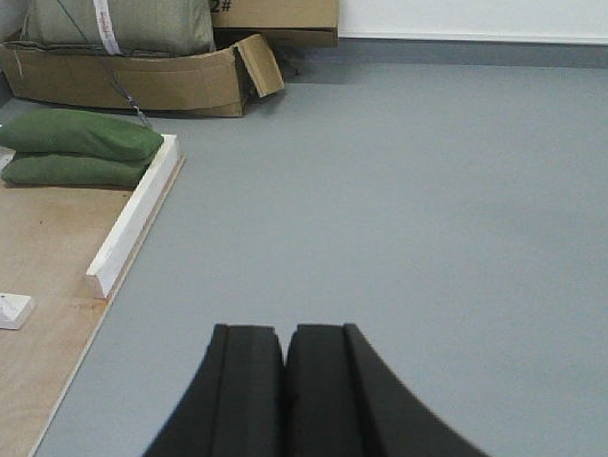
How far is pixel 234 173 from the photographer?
1806 millimetres

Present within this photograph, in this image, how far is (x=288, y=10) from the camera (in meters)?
2.106

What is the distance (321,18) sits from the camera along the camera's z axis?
209.8cm

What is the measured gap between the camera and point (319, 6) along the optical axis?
209.5cm

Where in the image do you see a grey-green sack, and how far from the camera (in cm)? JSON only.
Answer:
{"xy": [115, 6], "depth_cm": 184.2}

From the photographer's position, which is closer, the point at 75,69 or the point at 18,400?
the point at 18,400

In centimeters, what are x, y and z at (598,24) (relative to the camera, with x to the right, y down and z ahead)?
(119.0, -82.7, 232.9)

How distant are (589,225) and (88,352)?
134.3cm

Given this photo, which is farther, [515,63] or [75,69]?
[515,63]

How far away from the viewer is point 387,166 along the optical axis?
1841mm

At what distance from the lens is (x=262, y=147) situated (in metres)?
1.931

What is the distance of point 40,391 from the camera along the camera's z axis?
3.773 ft

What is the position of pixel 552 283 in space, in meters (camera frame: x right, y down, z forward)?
(0.609, 0.135, 1.422)

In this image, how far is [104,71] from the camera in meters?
1.992

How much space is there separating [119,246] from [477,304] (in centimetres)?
88.7

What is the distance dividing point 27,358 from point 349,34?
1.840 metres

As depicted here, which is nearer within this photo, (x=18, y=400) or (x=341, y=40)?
(x=18, y=400)

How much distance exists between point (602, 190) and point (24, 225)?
1.690 meters
